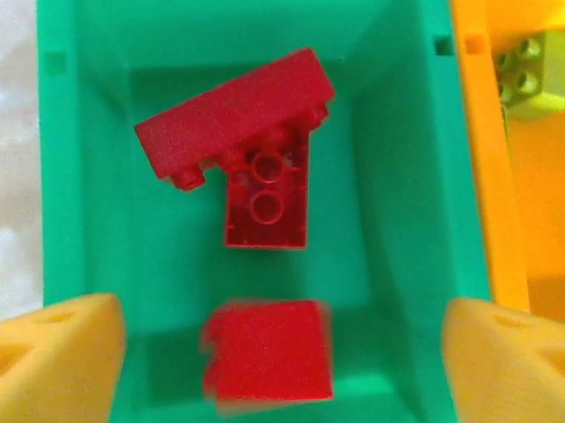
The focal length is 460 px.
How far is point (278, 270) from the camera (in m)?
0.20
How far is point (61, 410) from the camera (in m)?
0.07
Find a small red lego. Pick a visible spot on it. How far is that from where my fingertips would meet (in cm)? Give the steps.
Where the fingertips would meet: at (283, 320), depth ≈ 9.4 cm
Small red lego: at (270, 361), depth ≈ 15.3 cm
Ahead = object depth − fingertip depth = 15.3 − 9.4 = 5.9 cm
Right of the fingertips ≈ -0.4 cm
Down from the fingertips ≈ 3.6 cm
Total distance = √(ahead² + right² + down²) = √(5.9² + (-0.4)² + 3.6²) = 6.9 cm
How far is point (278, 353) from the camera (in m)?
0.15
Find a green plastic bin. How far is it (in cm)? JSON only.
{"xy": [147, 24], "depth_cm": 15.2}
